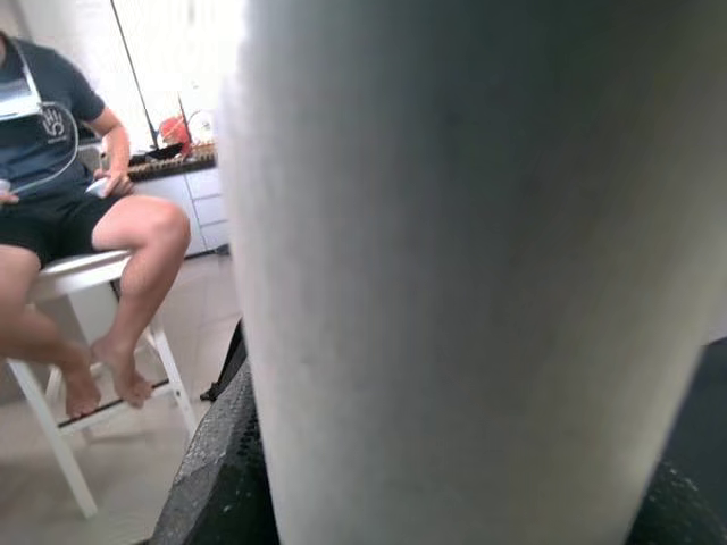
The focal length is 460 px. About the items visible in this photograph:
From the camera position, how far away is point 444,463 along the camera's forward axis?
0.184 ft

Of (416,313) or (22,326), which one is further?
(22,326)

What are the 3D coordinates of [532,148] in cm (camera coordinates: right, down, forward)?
(1.6, -1.1, 4.3)

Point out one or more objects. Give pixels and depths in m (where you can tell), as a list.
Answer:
- leg (148,267): 1.141 m
- person (67,215)

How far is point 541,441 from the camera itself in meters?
0.054

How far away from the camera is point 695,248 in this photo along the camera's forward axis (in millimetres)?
49

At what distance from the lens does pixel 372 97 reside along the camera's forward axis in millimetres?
43

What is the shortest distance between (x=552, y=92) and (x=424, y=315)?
25mm

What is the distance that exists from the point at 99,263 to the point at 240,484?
1233 millimetres

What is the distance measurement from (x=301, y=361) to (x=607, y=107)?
0.140 feet

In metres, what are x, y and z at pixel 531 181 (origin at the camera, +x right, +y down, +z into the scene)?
(0.016, -0.008, 0.044)

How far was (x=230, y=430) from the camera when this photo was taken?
0.066m

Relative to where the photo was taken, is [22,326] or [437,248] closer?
[437,248]

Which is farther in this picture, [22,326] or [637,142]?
[22,326]

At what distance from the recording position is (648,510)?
64 millimetres

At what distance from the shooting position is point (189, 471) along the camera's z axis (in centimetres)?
6.3

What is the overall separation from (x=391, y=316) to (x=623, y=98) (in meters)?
0.030

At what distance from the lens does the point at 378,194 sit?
0.152ft
